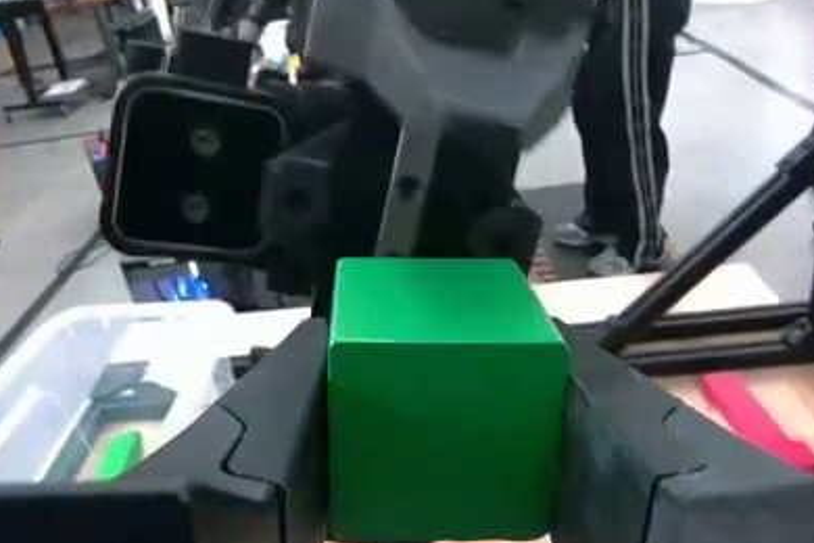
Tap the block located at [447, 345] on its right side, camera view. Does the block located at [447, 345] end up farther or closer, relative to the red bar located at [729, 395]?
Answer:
farther
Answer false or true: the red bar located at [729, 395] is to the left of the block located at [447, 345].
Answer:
false
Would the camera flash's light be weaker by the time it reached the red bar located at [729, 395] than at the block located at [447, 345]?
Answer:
yes
